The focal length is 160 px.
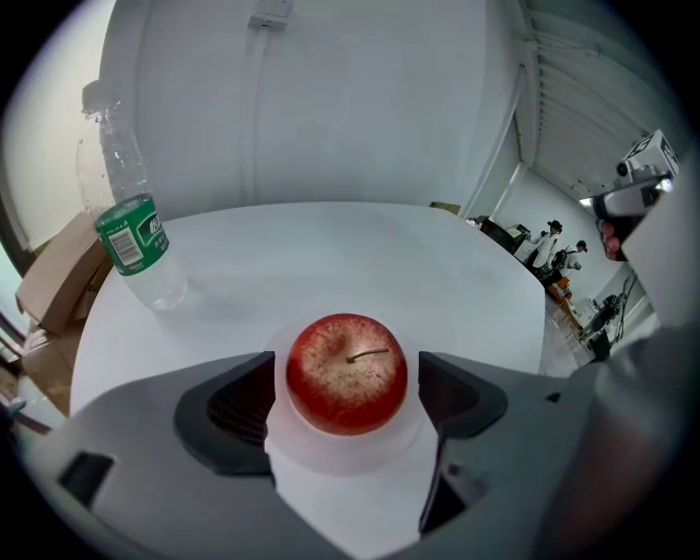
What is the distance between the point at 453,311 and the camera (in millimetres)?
232

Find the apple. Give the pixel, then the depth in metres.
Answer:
[347,373], 0.088 metres

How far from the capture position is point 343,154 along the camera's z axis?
0.469 meters

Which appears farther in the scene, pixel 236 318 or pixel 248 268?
pixel 248 268

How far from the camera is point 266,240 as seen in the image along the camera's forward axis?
261 mm

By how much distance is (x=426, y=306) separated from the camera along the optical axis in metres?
0.227

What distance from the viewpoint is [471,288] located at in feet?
0.939

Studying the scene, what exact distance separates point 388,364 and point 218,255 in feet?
0.886

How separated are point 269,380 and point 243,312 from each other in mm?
105

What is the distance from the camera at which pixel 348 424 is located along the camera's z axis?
3.11 inches

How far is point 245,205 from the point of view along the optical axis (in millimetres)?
404

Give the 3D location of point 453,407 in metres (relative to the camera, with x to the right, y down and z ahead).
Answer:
(0.051, 0.064, 0.061)

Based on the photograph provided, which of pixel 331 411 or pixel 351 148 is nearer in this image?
pixel 331 411

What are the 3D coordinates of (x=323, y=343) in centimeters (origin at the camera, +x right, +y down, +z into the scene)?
(-1.7, 4.1, 9.7)

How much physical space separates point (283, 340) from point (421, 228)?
445 millimetres

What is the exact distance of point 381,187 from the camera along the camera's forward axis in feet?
2.148

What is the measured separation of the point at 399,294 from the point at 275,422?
0.686 ft

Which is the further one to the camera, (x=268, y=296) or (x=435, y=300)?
(x=435, y=300)
